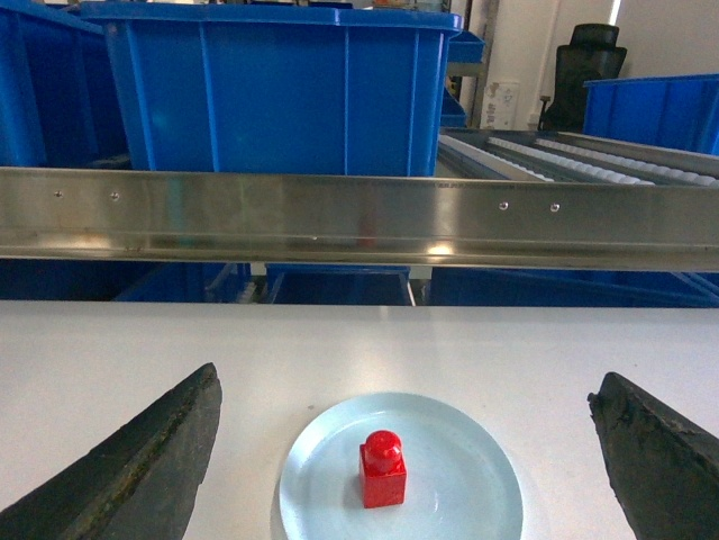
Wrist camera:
Prompt: Estimate how far the surface at (473, 380) lies from the red block at pixel (382, 470) in the physical scene.
Response: ~178 millimetres

Prompt: i need the depth for the red block at pixel (382, 470)
Response: ~327 millimetres

Prompt: Give the 3D distance separating the surface at (21, 411) and the surface at (293, 191).
Response: ~329 millimetres

